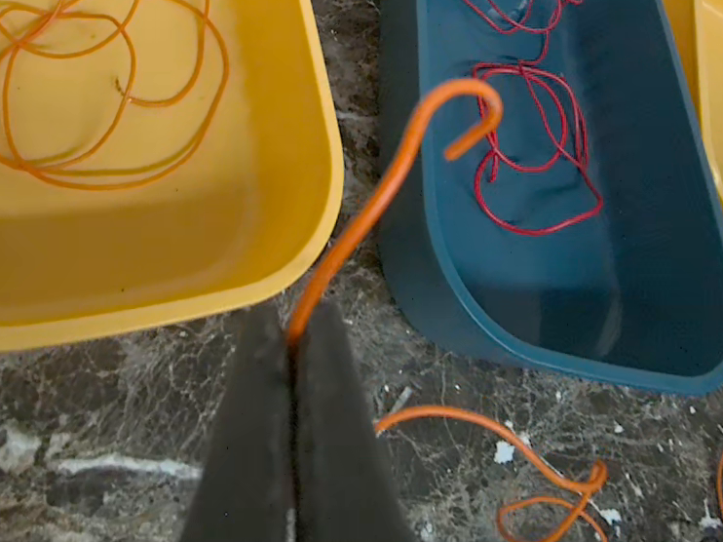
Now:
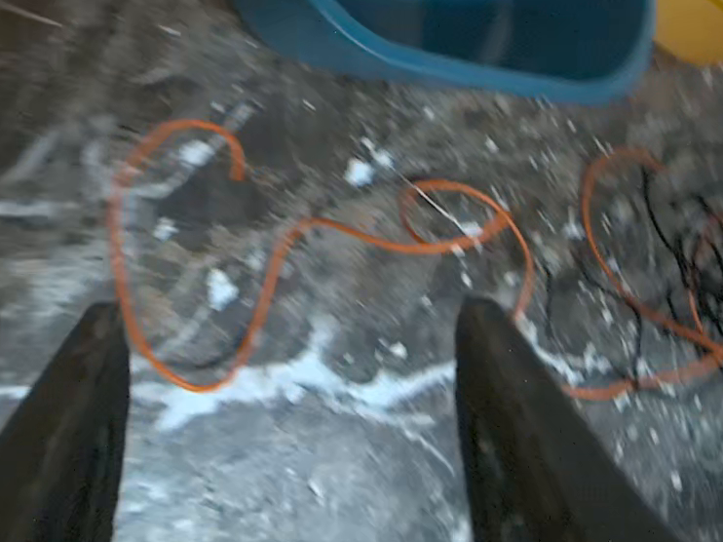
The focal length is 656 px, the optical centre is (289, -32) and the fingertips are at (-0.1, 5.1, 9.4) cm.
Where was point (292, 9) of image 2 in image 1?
[442, 306]
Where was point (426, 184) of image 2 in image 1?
[564, 466]
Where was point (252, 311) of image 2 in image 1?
out of view
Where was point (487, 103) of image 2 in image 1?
[611, 388]
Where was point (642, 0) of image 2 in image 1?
out of view
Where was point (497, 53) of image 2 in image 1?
[611, 343]
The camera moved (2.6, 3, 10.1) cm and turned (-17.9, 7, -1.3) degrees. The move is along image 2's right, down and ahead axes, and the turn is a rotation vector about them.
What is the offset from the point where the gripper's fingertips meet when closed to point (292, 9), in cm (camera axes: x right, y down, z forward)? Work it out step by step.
Match in image 1: (442, 306)
Lens distortion: small, but non-square pixels can throw off triangulation
Estimated depth: about 18.1 cm
Right of the camera = (x - centre x) * depth / focal length = (292 - 289) * 18.1 / 656 = 0.1 cm
Down from the camera = (y - centre y) * depth / focal length = (9 - (-32)) * 18.1 / 656 = 1.1 cm
From the fingertips = (right, down, depth) - fingertips = (0.1, 1.1, 18.1) - (-0.1, 5.1, 9.4) = (0.2, -4.0, 8.7) cm
Would closing now pinch that exact spot? no
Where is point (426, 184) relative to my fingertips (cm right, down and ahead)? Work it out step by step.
Match in image 1: (564, 466)
Lens distortion: small
Corrected for the turn = (564, 466) rotated by (17.9, -7, 1.3) degrees = (432, 190)
Parallax in x = 432 - 426 = 6 px, too small to triangulate
Estimated depth: about 25.2 cm
Right of the camera: about 5.3 cm
Down from the camera: about 7.7 cm
From the fingertips = (right, down, depth) - fingertips = (5.3, 7.7, 25.2) - (-0.1, 5.1, 9.4) = (5.4, 2.6, 15.8) cm
Would closing now pinch that exact spot? no
